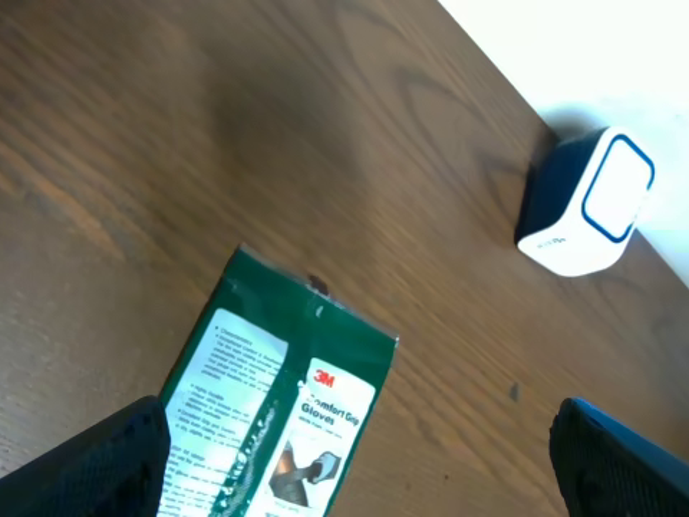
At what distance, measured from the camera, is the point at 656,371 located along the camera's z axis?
1.819 feet

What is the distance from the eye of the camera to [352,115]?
0.365 meters

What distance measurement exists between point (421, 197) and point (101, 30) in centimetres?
25.2

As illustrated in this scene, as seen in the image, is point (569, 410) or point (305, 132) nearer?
point (569, 410)

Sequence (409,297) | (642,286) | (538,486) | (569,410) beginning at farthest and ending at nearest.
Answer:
(642,286)
(538,486)
(409,297)
(569,410)

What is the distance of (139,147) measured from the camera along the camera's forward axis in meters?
0.282

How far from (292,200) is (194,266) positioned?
82mm

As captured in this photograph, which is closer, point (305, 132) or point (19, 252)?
point (19, 252)

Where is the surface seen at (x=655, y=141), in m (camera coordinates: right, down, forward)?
(0.312, -0.118, 0.456)

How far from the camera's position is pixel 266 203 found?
31.9 cm

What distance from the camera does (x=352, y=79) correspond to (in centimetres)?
37.0

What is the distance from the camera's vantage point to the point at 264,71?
33.1cm

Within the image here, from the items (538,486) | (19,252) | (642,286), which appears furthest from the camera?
(642,286)

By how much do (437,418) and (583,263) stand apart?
0.678 feet

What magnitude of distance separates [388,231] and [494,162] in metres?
0.151

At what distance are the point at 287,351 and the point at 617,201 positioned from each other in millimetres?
325

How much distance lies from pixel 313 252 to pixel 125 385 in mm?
144

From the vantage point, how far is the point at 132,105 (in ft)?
0.927

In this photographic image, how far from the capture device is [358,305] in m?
0.346

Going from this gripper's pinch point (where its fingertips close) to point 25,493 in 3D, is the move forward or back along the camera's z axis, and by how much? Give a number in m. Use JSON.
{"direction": "back", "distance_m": 0.036}

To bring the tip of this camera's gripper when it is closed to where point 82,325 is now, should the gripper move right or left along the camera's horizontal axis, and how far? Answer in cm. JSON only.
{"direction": "left", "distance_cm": 14.4}

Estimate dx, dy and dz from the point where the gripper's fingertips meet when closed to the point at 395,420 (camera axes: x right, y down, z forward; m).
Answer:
(0.037, 0.088, 0.256)

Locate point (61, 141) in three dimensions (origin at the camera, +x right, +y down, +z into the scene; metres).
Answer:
(-0.157, -0.065, 0.260)

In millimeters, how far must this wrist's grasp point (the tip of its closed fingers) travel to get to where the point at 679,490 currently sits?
56

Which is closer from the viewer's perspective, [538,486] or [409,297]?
[409,297]

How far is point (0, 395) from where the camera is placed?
0.765 feet

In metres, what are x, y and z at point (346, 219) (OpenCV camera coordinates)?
(0.002, -0.030, 0.350)
